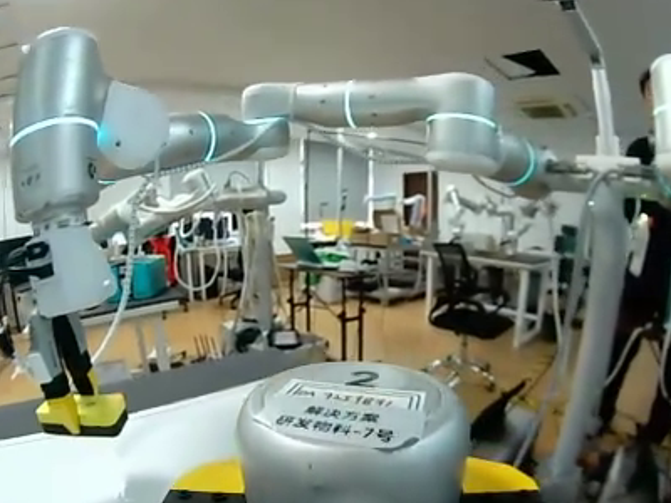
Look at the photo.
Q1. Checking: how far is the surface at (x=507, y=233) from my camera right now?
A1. about 3.03 metres

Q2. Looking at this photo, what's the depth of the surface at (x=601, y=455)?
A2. about 0.82 metres

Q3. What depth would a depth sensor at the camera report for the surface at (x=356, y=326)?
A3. about 3.25 metres

